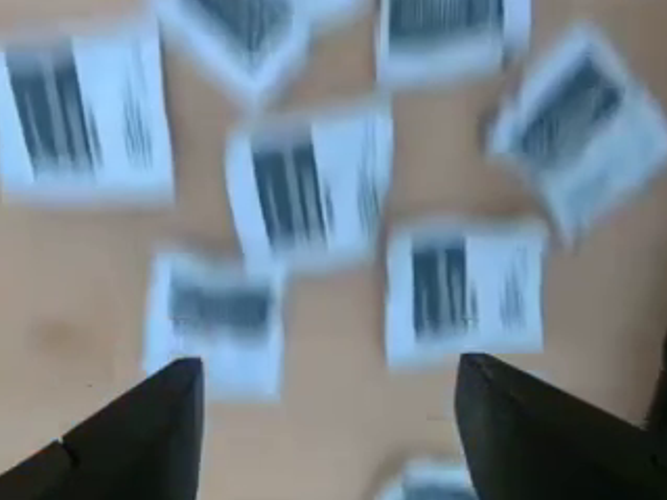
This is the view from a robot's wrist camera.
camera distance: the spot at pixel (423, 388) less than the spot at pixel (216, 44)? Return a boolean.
False
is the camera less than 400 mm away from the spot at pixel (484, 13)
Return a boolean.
True
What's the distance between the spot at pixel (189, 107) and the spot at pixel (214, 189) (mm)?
27
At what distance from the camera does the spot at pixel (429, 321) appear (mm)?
245
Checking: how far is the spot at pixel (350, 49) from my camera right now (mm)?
206
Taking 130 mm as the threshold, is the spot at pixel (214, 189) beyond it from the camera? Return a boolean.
True
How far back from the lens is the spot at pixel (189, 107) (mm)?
206
